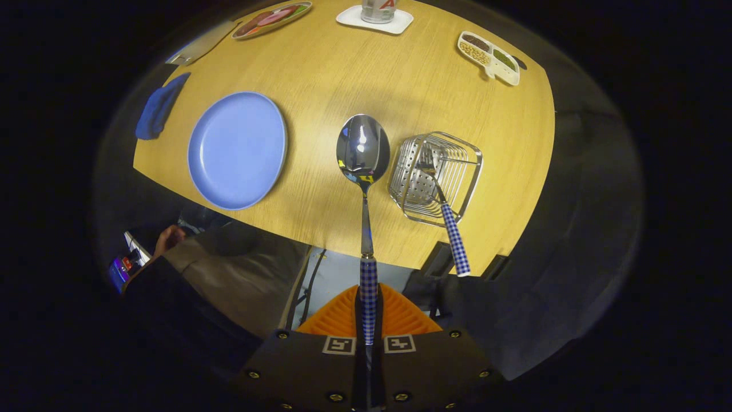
### Could you estimate how far the bench at 343,74 is from the camera?
[a] 9.3 cm
[b] 71.4 cm
[c] 18.4 cm
[d] 36.3 cm
c

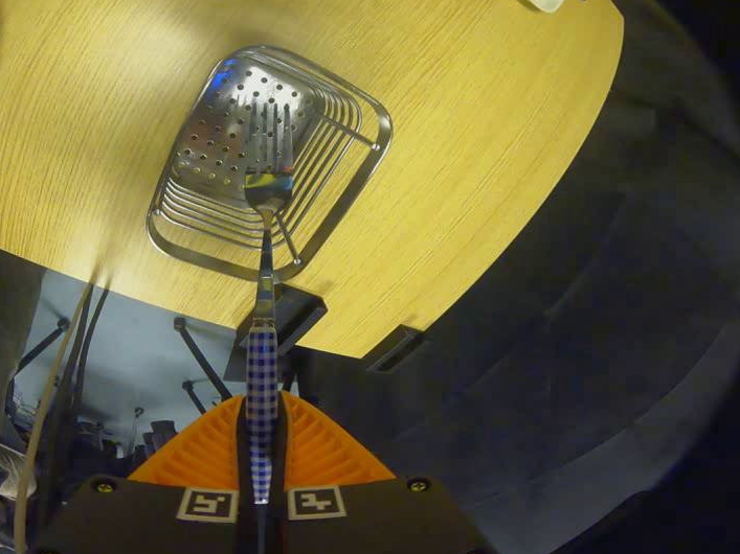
### Could you estimate how far the point at 121,132 is from the camera?
[a] 6.4 cm
[b] 12.8 cm
b

